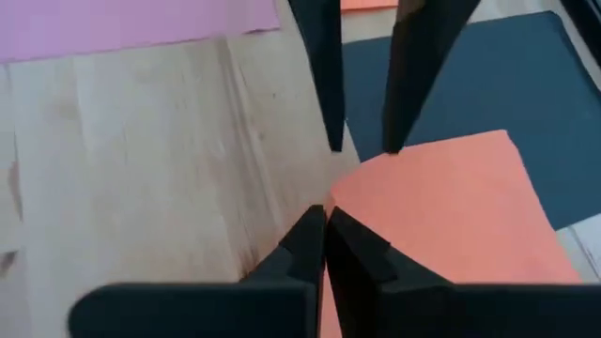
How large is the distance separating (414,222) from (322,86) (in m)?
0.185

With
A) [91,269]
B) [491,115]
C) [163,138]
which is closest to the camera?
[91,269]

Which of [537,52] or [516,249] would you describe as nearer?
[516,249]

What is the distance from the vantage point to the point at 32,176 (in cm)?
22.1

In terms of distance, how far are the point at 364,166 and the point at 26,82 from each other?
28.1 centimetres

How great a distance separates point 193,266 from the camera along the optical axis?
0.729 ft

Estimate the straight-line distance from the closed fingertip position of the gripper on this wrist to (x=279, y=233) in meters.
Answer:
0.136

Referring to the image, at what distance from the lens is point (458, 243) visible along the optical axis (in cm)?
25.2

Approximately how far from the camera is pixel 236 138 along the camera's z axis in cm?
25.4

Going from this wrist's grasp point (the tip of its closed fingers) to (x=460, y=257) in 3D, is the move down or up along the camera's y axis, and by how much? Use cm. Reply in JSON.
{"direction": "down", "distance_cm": 5.3}

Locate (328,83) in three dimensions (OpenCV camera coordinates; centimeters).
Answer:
(0.9, -2.9, 10.2)

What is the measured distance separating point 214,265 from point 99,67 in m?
0.190

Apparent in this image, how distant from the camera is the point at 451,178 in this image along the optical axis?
0.269 m

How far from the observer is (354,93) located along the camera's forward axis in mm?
285

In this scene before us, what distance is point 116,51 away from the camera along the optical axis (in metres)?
0.259

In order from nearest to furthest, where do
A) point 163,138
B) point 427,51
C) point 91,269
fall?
point 427,51 < point 91,269 < point 163,138

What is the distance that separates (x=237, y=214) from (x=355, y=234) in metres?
0.170

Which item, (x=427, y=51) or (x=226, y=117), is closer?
(x=427, y=51)

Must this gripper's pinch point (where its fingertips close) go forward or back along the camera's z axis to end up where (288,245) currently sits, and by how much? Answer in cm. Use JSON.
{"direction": "back", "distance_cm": 3.6}

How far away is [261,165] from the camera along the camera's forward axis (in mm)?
251

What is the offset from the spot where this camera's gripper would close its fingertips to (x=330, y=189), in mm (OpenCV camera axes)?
(14, -2, 146)

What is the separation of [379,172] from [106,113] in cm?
22.9

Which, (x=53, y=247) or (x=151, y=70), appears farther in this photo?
(x=151, y=70)

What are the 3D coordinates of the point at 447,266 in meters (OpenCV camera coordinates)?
(0.118, 0.078, 0.244)

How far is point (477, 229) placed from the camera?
259mm

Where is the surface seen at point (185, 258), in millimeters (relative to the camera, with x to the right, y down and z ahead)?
(-84, 65, 222)

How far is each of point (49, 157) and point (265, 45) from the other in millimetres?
197
